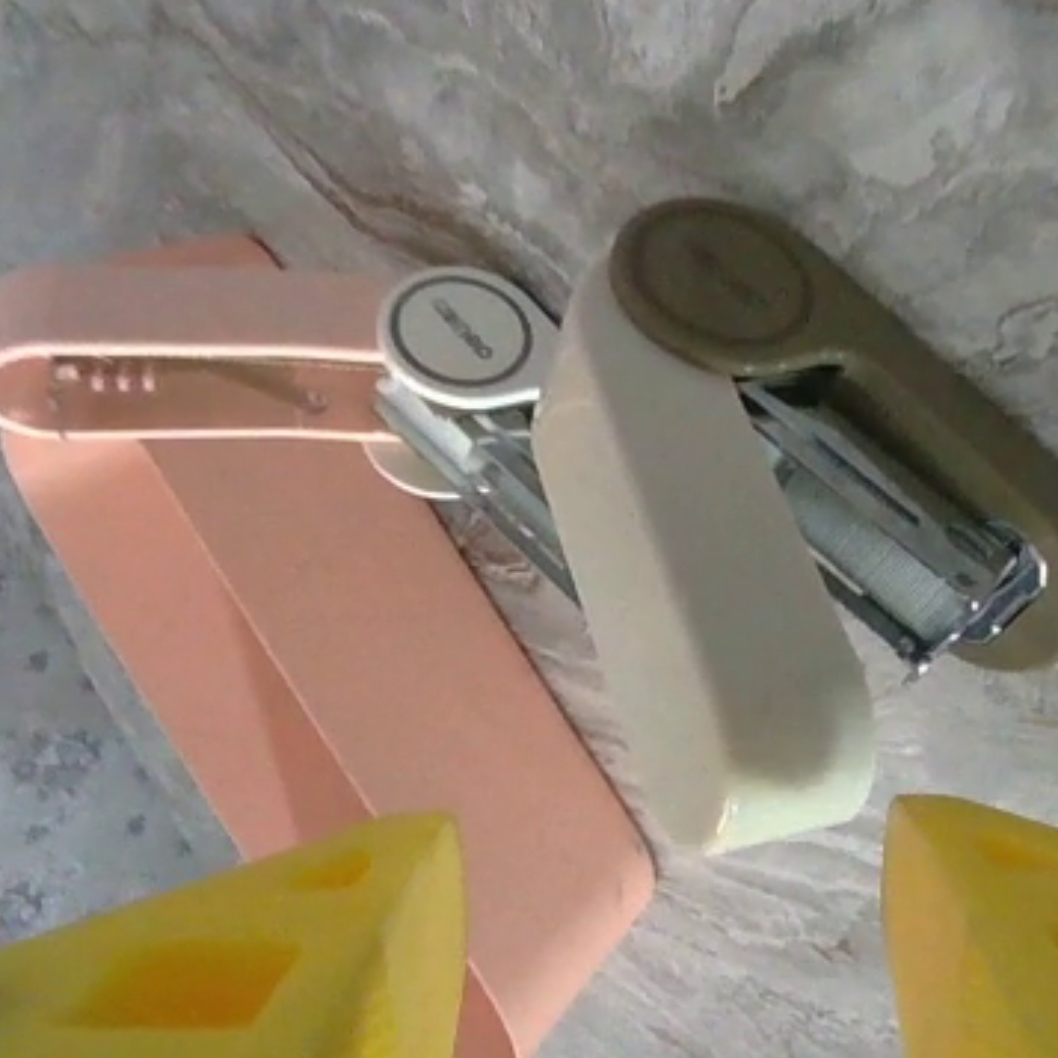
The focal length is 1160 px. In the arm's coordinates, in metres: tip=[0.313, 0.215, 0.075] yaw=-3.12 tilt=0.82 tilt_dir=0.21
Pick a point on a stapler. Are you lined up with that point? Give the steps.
Stapler: at (730, 567)
Spot straight below the gripper: (743, 799)
Gap right in the picture: about -0.013 m
Gap up in the picture: about 0.011 m
Picture right, in the arm's axes = (cos(yaw), sin(yaw)) = (cos(-3.12), sin(-3.12)) = (-1.000, -0.022)
Picture up, in the arm's axes = (-sin(yaw), cos(yaw)) = (0.022, -1.000)
Move = gap right * picture right + gap up * picture up = -0.013 * (-1.000, -0.022) + 0.011 * (0.022, -1.000) = (0.013, -0.011) m
Goal = tip + move = (0.313, 0.215) + (0.013, -0.011) = (0.326, 0.204) m
Length of the move = sqrt(0.013^2 + (-0.011)^2) = 0.017 m
Lined up (within 0.02 m)? 0.017 < 0.02, so yes
